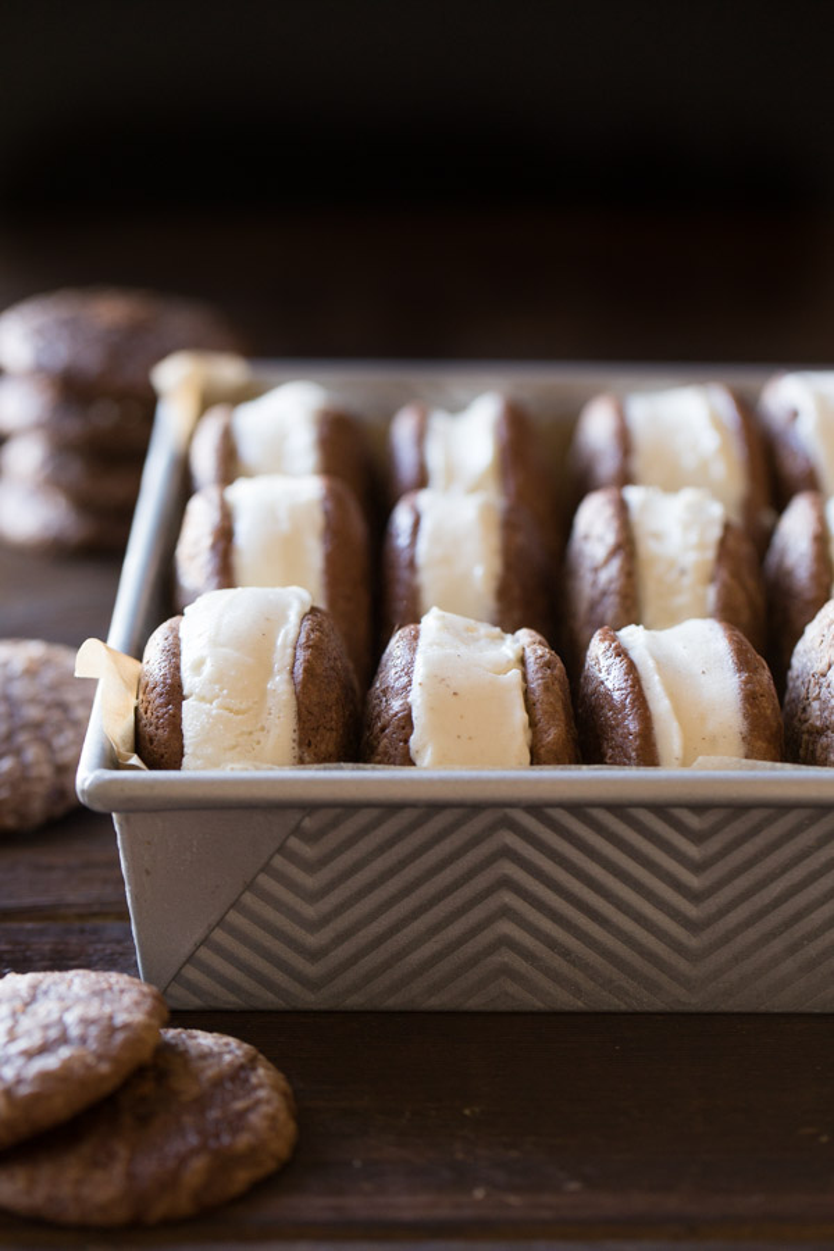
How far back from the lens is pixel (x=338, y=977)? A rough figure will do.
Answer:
About 0.57 metres.
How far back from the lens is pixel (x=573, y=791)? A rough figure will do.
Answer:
About 0.53 metres.
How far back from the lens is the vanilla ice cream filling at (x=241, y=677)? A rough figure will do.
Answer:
About 0.58 metres.
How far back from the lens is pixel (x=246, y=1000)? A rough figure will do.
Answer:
About 0.57 metres.
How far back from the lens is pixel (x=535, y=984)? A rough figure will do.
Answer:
About 0.57 metres.
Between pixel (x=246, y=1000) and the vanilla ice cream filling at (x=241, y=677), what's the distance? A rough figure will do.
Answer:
About 0.08 metres.
